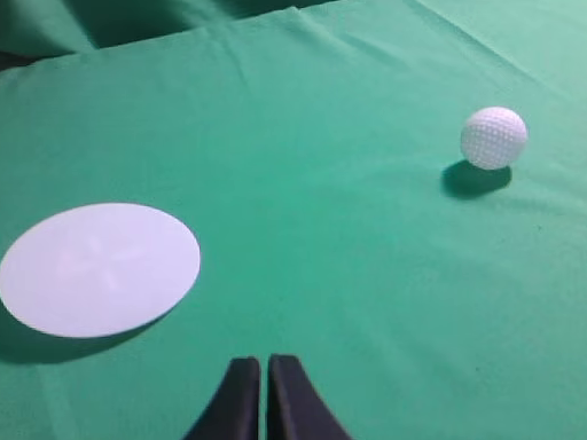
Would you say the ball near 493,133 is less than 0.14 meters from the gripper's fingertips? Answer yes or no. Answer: No.
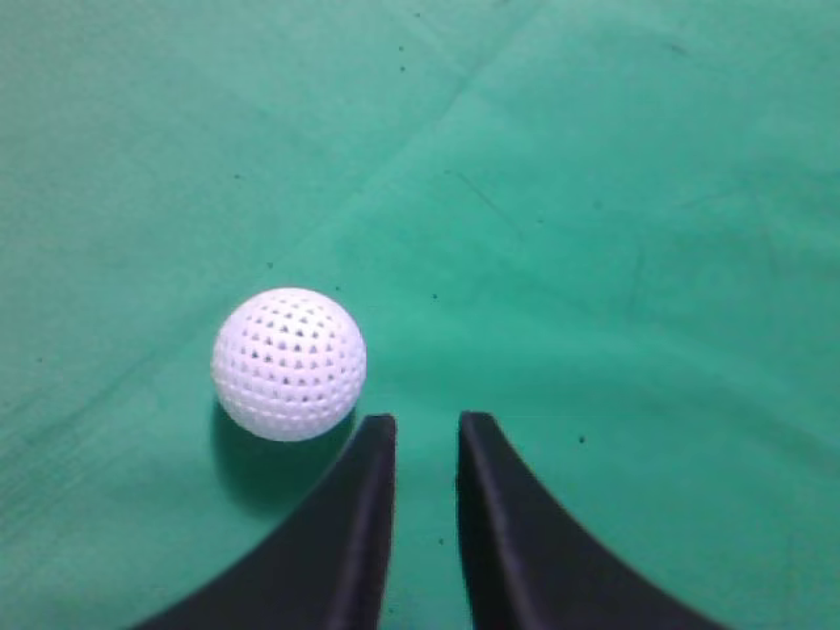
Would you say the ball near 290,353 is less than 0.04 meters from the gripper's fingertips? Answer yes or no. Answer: No.
